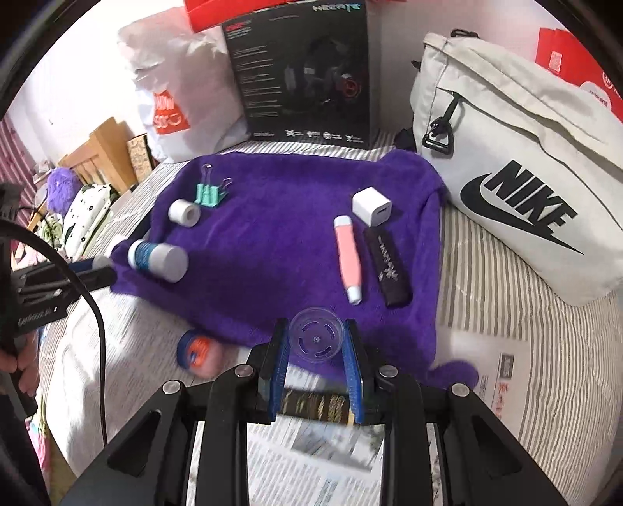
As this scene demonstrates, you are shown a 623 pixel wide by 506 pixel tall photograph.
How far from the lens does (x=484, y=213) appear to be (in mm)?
198

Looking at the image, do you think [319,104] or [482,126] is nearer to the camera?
[482,126]

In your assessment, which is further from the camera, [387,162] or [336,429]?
[387,162]

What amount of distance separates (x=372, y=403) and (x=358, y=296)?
0.396 feet

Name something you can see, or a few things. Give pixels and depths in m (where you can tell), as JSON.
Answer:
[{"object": "pink pen", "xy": [347, 259], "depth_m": 0.201}, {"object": "clear round plastic cap", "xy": [316, 338]}, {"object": "orange-and-blue jar", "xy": [197, 352], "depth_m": 0.163}, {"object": "white charger cube", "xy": [371, 206], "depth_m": 0.214}, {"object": "dark gold-lettered tube", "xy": [315, 405], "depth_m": 0.145}, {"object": "black stick", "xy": [388, 267], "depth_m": 0.191}]

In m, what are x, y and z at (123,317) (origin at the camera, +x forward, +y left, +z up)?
(0.210, 0.228, -0.062)

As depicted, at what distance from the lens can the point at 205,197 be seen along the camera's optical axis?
280 mm

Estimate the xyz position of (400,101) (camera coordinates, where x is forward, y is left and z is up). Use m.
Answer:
(0.306, -0.135, 0.266)

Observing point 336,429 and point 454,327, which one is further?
point 454,327

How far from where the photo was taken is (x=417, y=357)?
0.130 meters

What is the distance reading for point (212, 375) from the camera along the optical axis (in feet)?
0.517

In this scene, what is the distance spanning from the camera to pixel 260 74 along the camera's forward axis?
26.3 centimetres

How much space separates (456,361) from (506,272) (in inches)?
5.04

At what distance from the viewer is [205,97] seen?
0.903ft

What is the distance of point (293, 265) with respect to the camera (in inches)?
8.56

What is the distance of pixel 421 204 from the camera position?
0.698 feet

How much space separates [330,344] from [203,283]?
0.155 meters

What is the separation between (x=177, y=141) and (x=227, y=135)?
0.091 meters
